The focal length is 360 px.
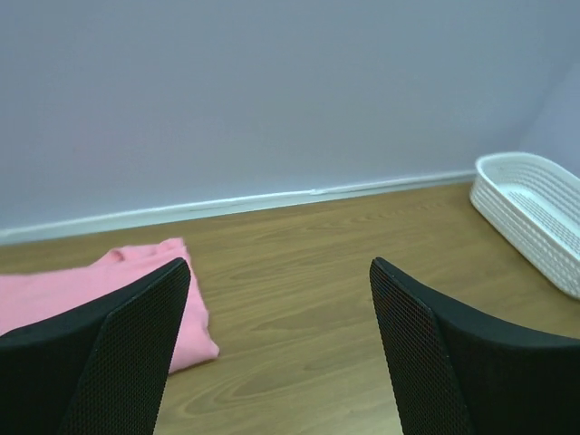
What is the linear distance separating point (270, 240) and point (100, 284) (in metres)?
0.269

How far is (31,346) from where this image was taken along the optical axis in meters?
0.062

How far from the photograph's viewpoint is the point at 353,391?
45.2 cm

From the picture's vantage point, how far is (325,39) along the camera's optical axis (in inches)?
21.03

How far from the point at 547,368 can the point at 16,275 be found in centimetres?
59.3

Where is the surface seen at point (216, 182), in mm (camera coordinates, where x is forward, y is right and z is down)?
(646, -139, -73)

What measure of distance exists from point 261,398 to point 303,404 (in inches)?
2.03

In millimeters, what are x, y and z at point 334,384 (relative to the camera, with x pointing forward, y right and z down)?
(454, 54, 208)

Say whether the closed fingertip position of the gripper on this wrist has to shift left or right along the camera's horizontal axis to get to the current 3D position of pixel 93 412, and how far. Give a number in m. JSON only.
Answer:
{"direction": "left", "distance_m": 0.040}

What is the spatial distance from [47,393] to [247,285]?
484mm

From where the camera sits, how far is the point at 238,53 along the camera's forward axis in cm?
50.5

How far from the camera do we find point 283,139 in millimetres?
631

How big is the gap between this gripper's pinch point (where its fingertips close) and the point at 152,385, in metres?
0.065

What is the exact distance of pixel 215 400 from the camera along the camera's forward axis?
41.9 centimetres

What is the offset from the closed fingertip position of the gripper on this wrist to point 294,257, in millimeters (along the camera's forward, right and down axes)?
(449, 8, 43)

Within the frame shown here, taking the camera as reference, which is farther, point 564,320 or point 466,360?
point 564,320

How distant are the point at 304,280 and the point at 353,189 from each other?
0.920 ft

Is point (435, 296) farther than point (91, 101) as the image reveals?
No

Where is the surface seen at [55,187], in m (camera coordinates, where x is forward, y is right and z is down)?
(0.543, -0.367, -0.055)

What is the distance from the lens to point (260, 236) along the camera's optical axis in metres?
0.622

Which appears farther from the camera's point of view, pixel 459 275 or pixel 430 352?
pixel 459 275

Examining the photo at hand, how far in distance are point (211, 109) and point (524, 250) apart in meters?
0.624

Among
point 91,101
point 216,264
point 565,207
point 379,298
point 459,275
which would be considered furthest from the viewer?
point 565,207

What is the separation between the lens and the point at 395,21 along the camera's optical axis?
55.3 cm

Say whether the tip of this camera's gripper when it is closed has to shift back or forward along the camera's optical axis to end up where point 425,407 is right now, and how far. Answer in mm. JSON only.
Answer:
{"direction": "back", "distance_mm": 59}

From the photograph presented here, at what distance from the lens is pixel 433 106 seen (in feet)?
2.312

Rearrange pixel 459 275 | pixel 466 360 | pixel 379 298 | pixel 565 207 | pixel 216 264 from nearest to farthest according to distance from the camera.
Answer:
pixel 466 360 → pixel 379 298 → pixel 216 264 → pixel 459 275 → pixel 565 207
